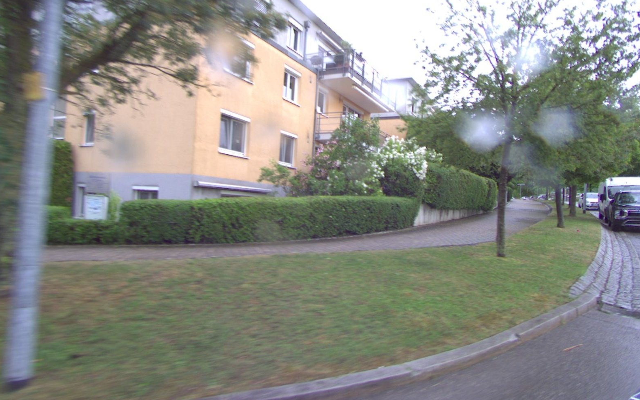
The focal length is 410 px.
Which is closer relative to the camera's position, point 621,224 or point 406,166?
point 406,166

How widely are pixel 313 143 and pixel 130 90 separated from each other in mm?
12967

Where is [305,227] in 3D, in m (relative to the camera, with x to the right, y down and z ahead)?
(-0.41, 0.71, 11.09)

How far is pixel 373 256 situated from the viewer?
22.6 feet

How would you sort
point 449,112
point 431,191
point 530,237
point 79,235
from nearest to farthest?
point 449,112 → point 79,235 → point 530,237 → point 431,191

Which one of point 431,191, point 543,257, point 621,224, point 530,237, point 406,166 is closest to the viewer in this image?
point 543,257

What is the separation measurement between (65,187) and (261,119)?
7894mm

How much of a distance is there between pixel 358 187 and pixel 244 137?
4.90 meters

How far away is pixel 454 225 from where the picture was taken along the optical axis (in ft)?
51.4

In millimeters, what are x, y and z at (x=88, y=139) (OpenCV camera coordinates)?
(-9234, -2323, 16088)

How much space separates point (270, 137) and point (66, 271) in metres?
11.6

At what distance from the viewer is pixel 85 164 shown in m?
15.7

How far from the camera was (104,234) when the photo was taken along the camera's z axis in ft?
32.3

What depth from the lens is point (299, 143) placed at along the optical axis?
18.5 m

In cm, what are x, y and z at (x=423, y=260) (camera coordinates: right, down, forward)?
(177, 99, 694)

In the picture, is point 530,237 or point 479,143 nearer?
point 479,143

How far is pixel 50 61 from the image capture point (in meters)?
3.15

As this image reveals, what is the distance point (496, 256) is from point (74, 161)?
51.8ft

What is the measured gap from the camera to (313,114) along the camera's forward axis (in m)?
19.5

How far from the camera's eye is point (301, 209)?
10850 mm

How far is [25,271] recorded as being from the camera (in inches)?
212

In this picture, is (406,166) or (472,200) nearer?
(406,166)

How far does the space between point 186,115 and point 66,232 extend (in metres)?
5.10
